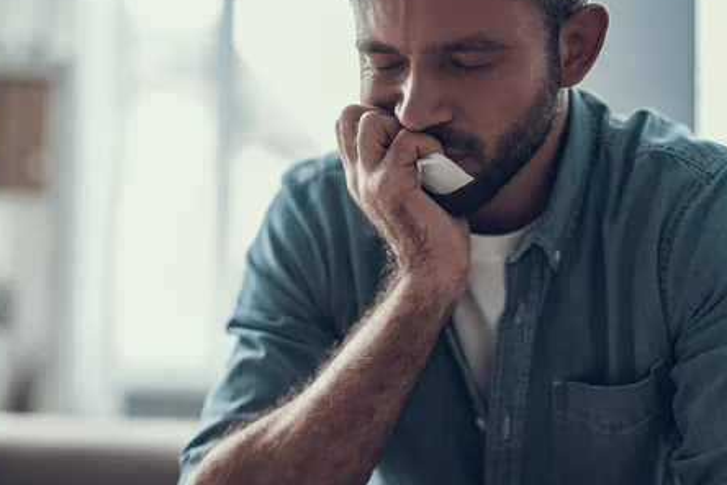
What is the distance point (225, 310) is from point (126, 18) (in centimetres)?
99

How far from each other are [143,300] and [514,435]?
2.65 metres

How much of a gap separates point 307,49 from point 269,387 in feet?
8.24

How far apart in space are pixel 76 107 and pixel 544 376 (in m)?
2.33

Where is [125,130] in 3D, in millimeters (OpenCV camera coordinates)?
(-758, -357, 3673)

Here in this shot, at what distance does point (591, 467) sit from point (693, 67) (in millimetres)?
2258

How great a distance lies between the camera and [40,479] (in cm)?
141

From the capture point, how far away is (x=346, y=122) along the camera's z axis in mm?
1229

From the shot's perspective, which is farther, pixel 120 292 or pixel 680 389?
pixel 120 292

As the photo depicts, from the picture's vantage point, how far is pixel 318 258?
1.30 meters

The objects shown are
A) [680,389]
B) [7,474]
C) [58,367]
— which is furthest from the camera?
[58,367]

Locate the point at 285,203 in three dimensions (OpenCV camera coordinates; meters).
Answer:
(-0.09, -0.04, 1.35)

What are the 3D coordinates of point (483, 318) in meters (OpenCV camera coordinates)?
(0.13, 0.08, 1.26)

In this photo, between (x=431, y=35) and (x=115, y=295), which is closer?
(x=431, y=35)

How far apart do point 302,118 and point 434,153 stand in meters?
2.50

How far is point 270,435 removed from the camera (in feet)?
3.76

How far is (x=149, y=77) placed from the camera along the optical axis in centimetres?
371

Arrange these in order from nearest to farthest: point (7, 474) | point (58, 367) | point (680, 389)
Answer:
point (680, 389), point (7, 474), point (58, 367)

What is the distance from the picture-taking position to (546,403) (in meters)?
1.21

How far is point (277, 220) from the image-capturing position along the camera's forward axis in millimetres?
1341

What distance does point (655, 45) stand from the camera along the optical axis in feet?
10.7

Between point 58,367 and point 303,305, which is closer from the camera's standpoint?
point 303,305

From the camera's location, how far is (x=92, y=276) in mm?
3549
